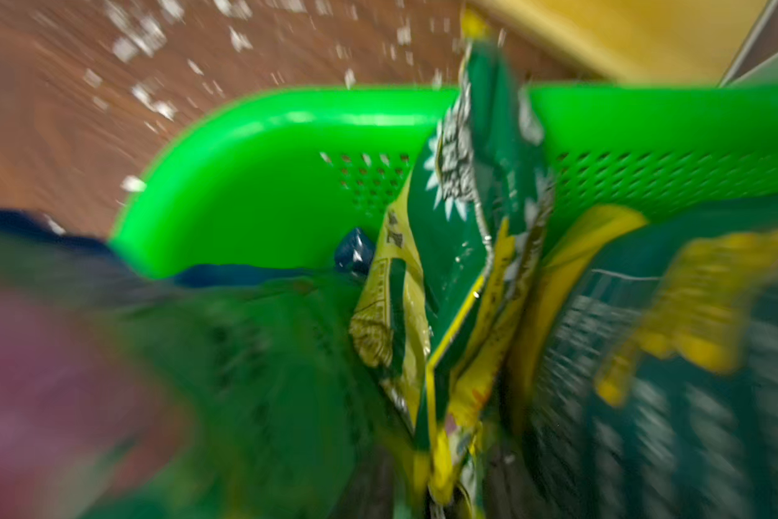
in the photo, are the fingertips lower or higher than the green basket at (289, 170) lower
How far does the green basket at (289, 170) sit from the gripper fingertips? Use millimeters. about 109 mm
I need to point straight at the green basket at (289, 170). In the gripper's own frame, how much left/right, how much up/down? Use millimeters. left by 56 mm, then up by 37 mm
